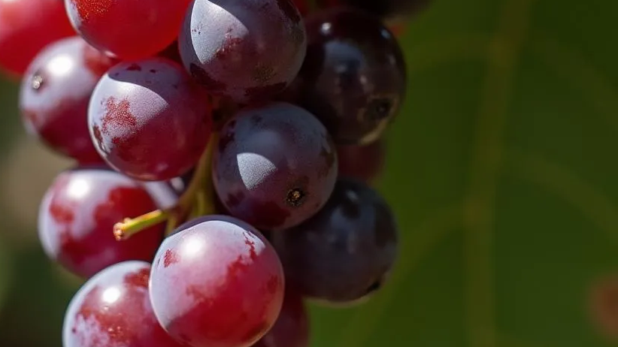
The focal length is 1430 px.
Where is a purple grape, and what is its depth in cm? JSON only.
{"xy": [274, 166], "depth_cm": 18.7}
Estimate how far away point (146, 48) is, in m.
0.196
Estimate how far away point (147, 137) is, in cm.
19.0
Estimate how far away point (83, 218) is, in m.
0.205
